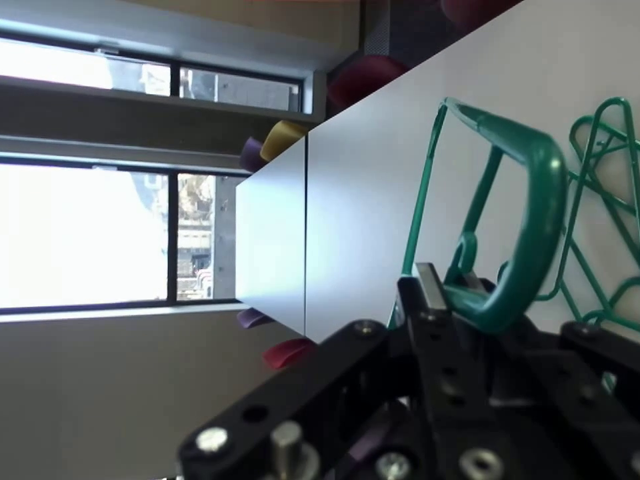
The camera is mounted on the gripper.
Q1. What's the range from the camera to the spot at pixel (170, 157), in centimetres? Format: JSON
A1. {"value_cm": 316.1}

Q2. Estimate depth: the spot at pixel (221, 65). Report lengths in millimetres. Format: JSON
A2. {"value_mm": 3467}

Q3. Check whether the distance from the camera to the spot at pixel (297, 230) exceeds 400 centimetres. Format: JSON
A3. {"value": false}

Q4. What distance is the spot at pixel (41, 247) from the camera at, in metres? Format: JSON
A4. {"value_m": 3.143}

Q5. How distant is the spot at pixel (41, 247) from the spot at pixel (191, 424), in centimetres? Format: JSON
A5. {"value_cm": 158.8}

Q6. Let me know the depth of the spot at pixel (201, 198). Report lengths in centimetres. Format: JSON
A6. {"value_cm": 346.5}

